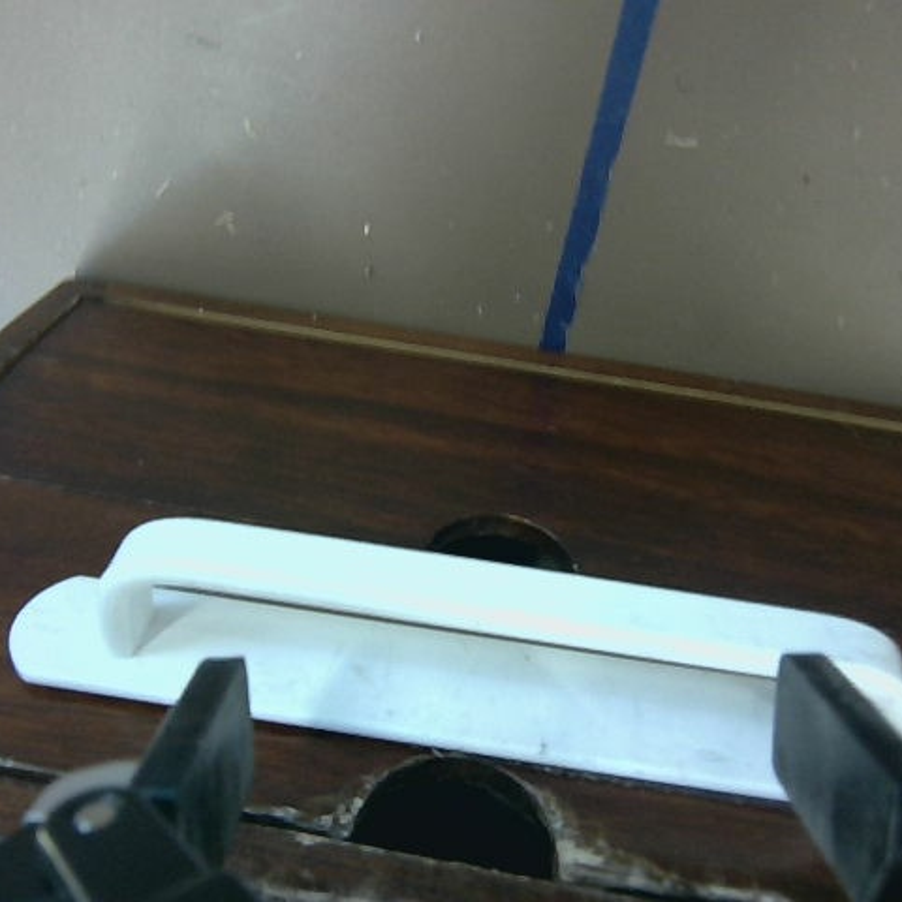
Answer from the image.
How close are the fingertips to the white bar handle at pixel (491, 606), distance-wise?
The gap is 1.6 cm.

